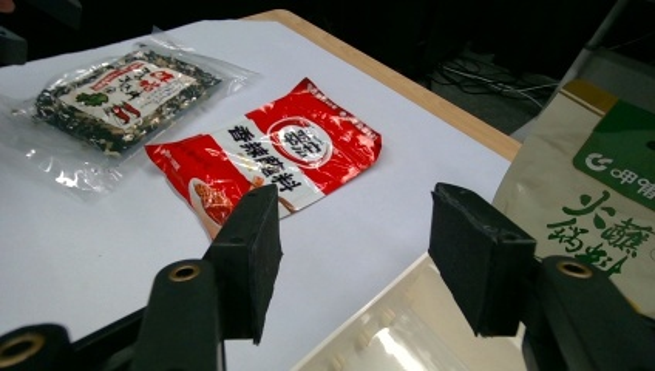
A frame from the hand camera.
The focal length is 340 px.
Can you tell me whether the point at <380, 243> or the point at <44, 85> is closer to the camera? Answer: The point at <380, 243>.
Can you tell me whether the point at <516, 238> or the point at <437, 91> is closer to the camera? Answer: The point at <516, 238>.
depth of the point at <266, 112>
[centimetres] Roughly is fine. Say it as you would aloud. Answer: Forty-one centimetres.
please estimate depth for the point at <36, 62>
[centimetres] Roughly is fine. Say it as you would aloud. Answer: Forty-five centimetres.
